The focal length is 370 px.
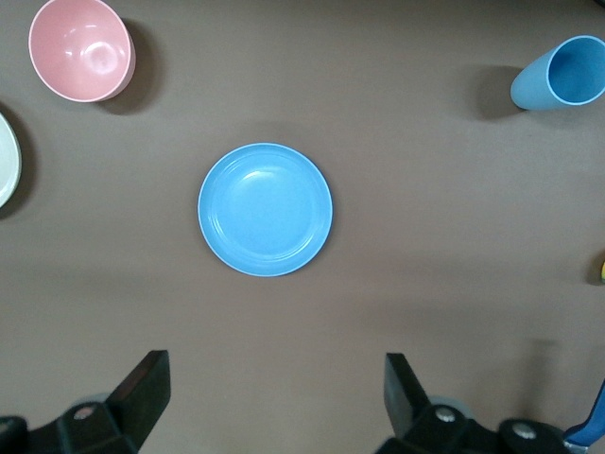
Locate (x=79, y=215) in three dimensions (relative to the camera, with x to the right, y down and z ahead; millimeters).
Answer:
(-353, -21, 569)

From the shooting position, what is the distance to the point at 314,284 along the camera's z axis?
0.578m

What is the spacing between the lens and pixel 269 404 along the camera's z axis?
612 millimetres

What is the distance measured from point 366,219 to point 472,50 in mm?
286

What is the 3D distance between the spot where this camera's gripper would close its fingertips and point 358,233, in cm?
41.5

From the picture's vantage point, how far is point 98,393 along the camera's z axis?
0.616 m

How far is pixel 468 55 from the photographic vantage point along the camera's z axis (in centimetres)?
52.2

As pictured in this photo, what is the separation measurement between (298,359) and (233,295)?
0.491 feet

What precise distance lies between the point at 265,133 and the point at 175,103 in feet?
0.461

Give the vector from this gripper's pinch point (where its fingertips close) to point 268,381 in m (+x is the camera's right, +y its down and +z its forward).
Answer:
(-0.049, 0.195, 0.442)

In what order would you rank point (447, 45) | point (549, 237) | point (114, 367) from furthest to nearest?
point (114, 367) → point (549, 237) → point (447, 45)

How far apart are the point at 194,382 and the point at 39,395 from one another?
270mm

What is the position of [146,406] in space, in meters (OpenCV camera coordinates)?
(-0.055, 0.062, 0.127)

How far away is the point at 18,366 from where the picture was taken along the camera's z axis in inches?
24.04

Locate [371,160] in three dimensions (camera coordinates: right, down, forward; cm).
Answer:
(9.9, -10.2, 54.7)

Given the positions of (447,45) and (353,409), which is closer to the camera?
(447,45)

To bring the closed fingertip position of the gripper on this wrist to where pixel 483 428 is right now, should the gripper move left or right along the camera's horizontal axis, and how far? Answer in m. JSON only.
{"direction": "right", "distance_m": 0.064}

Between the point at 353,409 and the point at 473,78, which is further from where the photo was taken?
the point at 353,409

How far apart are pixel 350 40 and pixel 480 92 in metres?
0.204

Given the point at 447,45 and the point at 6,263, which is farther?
the point at 6,263

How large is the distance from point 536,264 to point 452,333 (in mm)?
169

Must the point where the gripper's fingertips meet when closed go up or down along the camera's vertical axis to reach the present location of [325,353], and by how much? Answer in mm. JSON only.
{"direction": "down", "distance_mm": 144}

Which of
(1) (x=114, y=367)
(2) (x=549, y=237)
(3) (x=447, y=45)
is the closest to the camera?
(3) (x=447, y=45)

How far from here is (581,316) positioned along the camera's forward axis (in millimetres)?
578

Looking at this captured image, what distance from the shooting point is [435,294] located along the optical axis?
0.576 m

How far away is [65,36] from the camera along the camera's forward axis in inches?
20.02

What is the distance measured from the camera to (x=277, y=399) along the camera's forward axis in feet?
2.004
